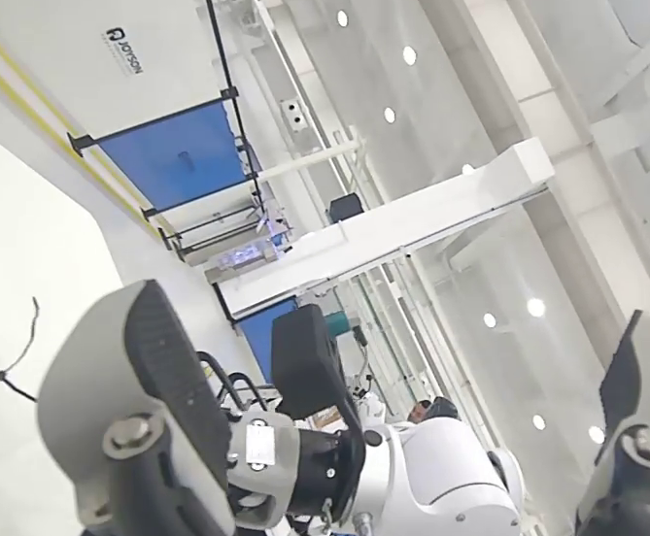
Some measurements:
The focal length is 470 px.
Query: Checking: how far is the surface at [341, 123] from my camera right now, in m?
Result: 6.341 meters.
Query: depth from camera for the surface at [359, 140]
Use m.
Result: 6.246 meters.
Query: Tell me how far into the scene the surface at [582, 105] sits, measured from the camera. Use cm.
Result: 424.3 centimeters.
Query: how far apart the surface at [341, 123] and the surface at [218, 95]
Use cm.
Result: 321.2 centimeters.
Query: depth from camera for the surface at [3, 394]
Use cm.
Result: 39.7 centimeters.
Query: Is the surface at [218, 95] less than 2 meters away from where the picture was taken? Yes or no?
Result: No.
